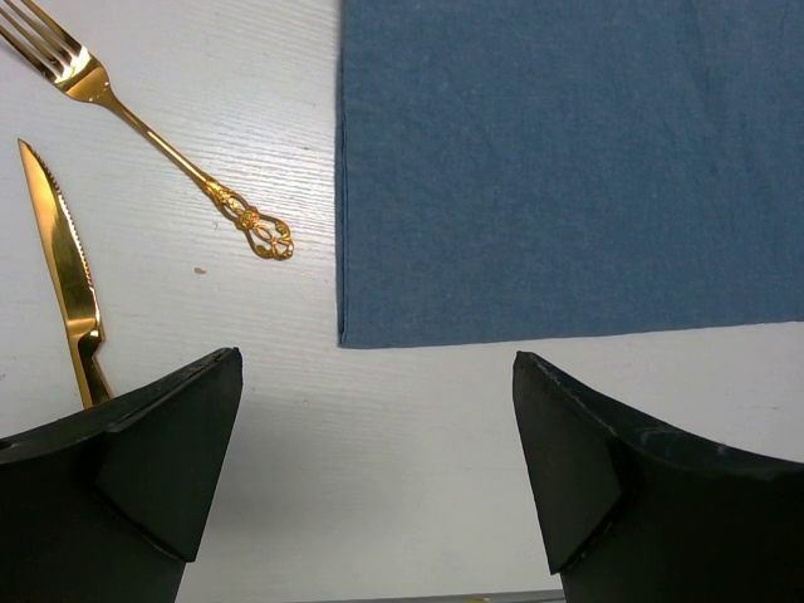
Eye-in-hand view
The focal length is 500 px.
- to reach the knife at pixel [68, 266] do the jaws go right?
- nope
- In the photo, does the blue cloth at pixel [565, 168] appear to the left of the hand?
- nope
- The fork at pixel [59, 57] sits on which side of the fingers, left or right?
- Hmm, left.
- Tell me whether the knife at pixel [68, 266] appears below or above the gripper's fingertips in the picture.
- The knife at pixel [68, 266] appears above the gripper's fingertips in the picture.
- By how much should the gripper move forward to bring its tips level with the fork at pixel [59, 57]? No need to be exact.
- Close to 20 cm.
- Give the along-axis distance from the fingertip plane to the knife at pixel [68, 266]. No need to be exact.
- About 11 cm along the axis.
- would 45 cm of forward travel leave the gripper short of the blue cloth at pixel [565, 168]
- nope
